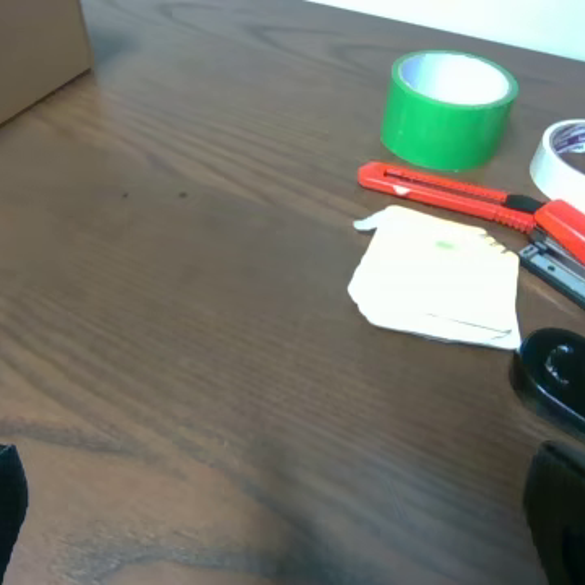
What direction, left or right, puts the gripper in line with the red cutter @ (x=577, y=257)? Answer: right
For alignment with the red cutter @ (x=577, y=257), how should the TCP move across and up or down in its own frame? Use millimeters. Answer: 162 millimeters to the right, then 29 millimeters down
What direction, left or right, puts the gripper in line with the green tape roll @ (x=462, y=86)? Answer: right
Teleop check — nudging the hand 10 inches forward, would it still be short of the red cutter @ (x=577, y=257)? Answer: no
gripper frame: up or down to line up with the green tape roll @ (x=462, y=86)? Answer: up
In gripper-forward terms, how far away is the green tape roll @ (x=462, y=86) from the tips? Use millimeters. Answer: roughly 356 millimeters
